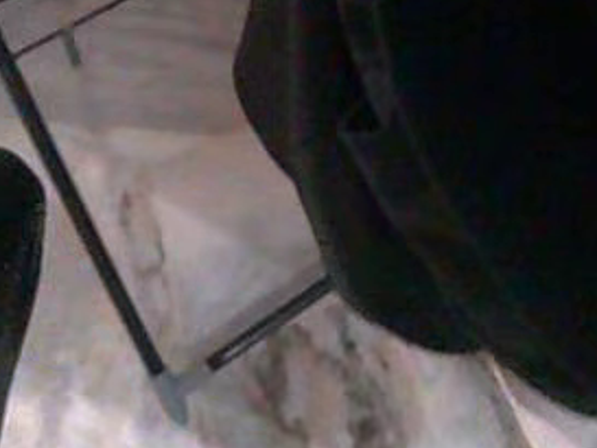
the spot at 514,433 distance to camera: 86.3 centimetres
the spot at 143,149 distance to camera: 111.7 centimetres
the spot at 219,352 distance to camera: 88.4 centimetres
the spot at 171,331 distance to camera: 94.8 centimetres
